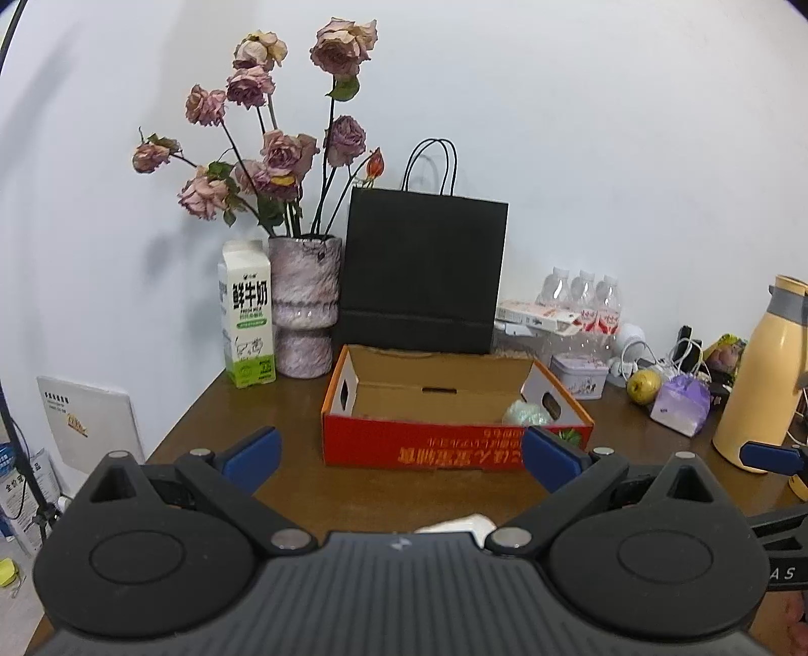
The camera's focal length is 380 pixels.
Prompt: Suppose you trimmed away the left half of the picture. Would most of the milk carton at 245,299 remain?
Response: no

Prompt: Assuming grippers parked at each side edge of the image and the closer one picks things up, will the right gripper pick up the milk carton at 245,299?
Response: no

